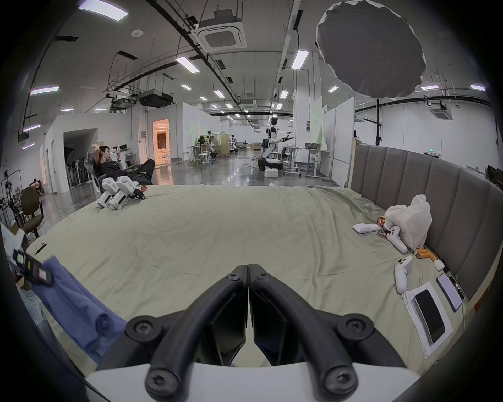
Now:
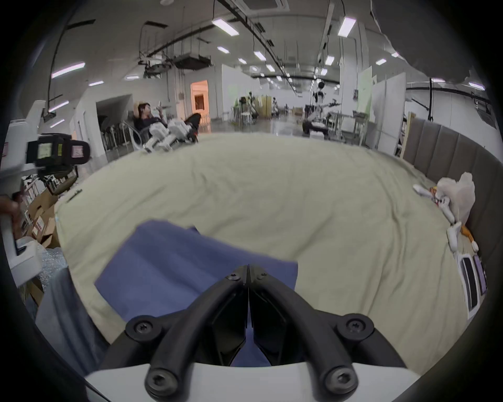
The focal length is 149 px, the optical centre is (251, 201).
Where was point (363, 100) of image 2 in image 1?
[315, 131]
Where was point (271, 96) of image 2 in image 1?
[229, 134]
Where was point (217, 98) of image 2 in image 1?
[178, 137]
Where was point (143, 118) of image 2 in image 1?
[102, 162]
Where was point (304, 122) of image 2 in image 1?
[259, 159]
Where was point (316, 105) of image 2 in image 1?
[270, 142]
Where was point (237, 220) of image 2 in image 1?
[153, 298]
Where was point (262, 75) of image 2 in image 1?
[222, 112]
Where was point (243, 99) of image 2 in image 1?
[201, 138]
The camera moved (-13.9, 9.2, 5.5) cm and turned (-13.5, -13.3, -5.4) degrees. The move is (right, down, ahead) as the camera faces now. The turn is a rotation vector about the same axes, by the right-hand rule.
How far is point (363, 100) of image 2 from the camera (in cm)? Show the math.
In image 1: (315, 131)
Lens distortion: too large to triangulate
Estimated depth: about 239.5 cm
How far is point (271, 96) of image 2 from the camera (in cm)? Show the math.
In image 1: (229, 134)
Lens distortion: too large to triangulate
Estimated depth: about 573.2 cm
